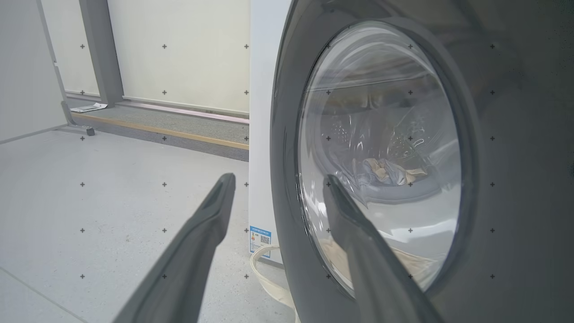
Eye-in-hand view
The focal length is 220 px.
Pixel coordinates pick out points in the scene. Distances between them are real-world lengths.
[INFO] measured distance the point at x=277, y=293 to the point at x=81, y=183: 113.2 cm
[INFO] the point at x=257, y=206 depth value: 59.7 cm
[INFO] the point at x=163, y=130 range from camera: 144.7 cm
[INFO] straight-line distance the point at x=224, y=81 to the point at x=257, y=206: 116.0 cm
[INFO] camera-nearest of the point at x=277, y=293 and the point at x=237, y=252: the point at x=277, y=293
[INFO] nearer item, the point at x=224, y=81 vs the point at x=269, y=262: the point at x=269, y=262
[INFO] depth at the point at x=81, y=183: 101.2 cm
